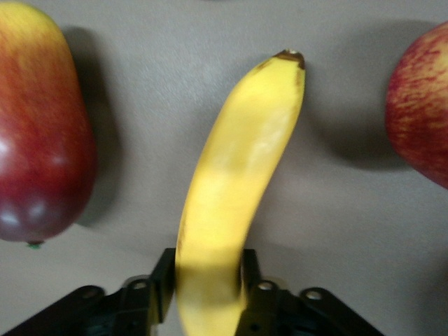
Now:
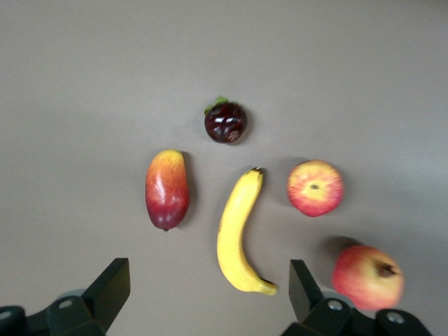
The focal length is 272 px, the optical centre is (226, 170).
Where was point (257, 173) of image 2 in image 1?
[294, 65]
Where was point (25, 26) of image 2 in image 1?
out of view
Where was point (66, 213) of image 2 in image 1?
out of view
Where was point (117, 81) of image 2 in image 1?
out of view
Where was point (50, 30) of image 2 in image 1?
out of view
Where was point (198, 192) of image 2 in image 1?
[124, 137]
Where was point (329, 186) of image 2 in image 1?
out of view
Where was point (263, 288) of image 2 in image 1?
out of view
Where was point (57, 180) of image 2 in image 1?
out of view
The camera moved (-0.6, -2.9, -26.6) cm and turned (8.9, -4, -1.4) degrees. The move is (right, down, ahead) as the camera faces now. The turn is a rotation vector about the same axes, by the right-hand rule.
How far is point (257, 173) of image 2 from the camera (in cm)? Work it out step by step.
Same point in image 1: (294, 65)
Lens distortion: small
Without the rotation = (294, 65) rotated by (-8.9, 4, 1.4) degrees = (313, 111)
Disparity in y = 111 - 173 = -62 px
Pixels from centre = 111 - 170 = -59 px
Depth = (focal length * move down - pixels from centre * move ahead) / disparity = (272 * (-2.9) - (-59) * (-26.6)) / (-62) = (-788.8 - 1569.4) / (-62) = -2358.2 / (-62) = 38.0 cm
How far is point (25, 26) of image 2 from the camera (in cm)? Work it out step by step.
Same point in image 1: out of view, so can't triangulate
Depth ≈ 48.8 cm
